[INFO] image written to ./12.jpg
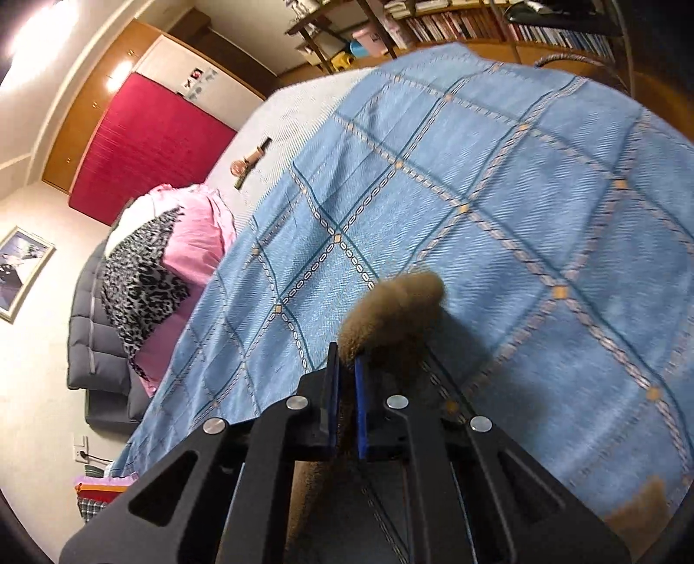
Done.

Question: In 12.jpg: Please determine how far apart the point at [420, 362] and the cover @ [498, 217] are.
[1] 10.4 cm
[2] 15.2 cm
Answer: 2

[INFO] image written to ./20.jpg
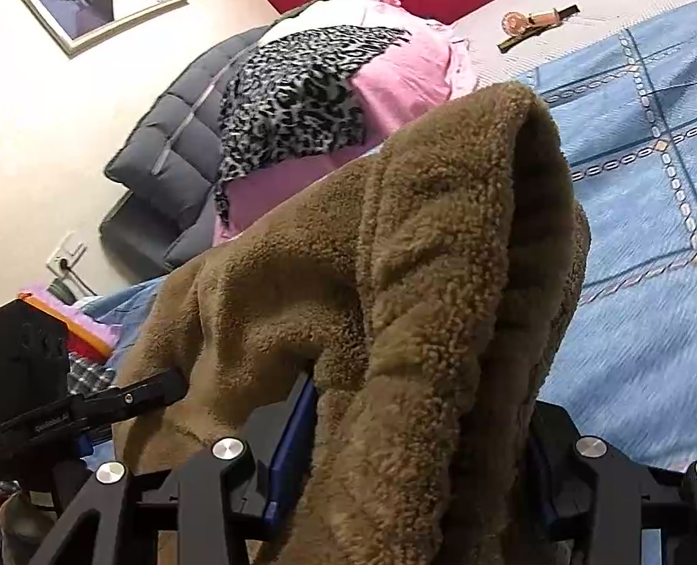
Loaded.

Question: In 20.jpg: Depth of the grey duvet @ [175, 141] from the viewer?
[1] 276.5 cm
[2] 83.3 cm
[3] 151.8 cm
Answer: 3

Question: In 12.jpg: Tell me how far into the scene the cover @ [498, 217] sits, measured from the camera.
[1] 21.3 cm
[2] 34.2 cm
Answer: 1

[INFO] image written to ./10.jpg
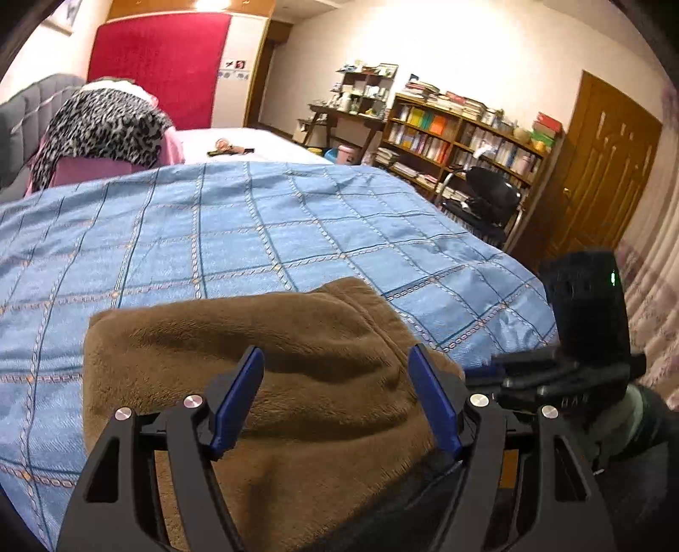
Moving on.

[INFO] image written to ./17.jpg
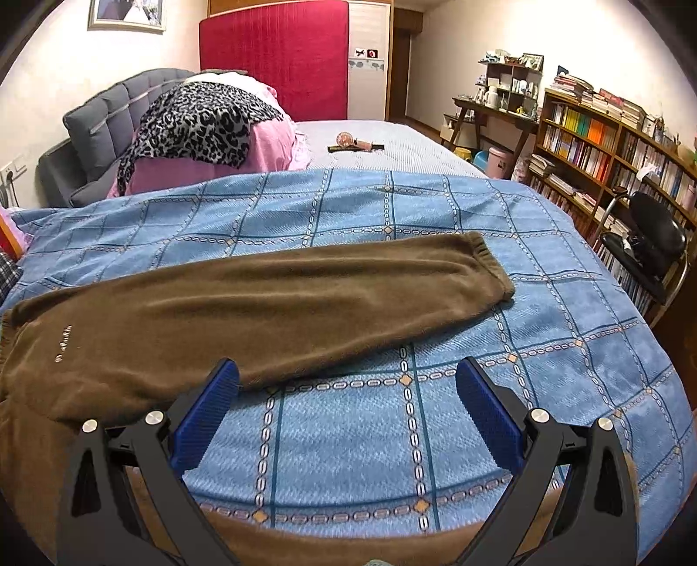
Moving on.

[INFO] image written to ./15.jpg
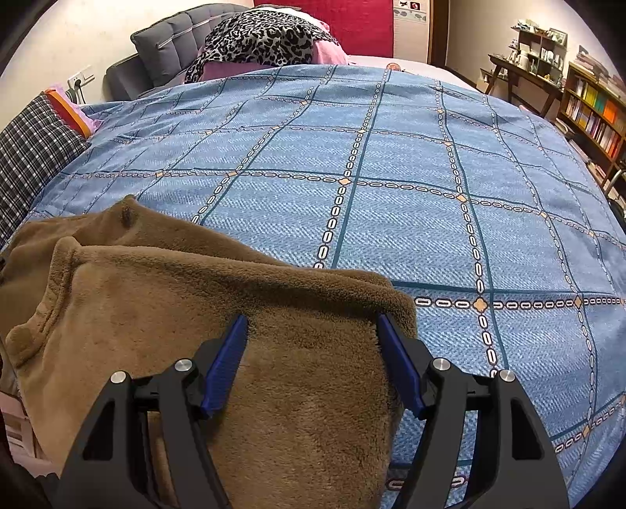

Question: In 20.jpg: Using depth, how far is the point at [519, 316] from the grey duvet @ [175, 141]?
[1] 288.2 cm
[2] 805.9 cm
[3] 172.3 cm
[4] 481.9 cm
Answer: 3

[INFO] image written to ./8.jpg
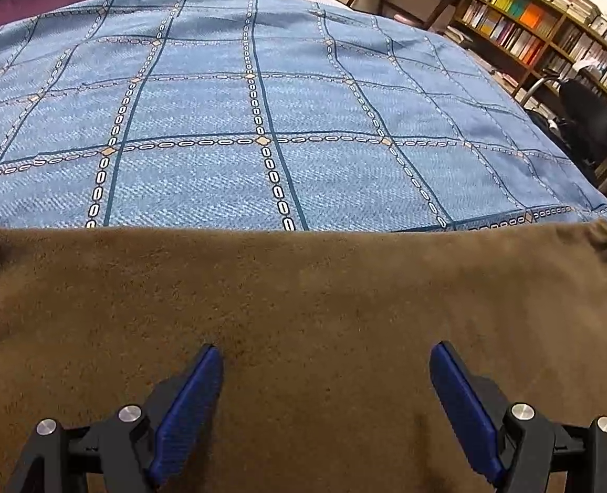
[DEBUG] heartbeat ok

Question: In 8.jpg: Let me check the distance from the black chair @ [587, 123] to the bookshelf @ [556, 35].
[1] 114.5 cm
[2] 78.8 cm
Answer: 2

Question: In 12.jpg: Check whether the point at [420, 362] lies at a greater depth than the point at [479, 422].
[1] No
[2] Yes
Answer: 2

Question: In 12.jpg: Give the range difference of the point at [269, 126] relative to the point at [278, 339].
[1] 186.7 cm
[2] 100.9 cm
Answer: 2

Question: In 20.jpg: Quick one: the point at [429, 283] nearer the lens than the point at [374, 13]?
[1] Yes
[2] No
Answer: 1

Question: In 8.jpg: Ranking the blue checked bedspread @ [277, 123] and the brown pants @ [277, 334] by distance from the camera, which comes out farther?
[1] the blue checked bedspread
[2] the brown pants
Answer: 1

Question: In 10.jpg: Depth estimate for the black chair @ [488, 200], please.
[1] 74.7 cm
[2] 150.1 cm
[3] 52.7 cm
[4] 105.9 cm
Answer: 2

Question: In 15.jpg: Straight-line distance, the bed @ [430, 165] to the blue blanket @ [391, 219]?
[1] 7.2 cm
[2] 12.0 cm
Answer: 2

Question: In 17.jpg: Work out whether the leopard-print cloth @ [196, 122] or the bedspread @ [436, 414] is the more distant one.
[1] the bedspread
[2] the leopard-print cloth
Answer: 2

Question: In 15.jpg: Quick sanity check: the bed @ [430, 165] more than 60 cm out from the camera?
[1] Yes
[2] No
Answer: 2

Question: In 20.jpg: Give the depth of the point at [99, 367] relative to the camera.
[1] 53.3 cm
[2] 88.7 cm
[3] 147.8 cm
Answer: 2

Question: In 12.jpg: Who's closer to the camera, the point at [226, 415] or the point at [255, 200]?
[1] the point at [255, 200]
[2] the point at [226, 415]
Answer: 2

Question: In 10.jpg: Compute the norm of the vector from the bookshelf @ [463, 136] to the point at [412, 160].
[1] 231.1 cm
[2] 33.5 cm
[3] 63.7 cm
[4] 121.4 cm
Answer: 3

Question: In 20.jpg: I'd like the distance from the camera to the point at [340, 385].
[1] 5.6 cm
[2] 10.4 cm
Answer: 2

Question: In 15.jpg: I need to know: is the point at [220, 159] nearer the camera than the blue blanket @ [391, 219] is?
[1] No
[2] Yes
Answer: 1

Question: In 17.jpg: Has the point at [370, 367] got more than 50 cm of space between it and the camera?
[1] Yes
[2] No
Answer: 2

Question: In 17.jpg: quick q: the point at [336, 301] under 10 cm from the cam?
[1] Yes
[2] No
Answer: 2

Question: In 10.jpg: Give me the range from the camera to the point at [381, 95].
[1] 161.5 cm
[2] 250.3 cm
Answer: 2

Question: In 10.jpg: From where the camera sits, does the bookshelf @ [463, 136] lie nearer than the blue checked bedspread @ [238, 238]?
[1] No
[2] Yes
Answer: 1

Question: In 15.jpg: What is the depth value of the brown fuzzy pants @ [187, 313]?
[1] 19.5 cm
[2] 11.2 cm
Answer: 2

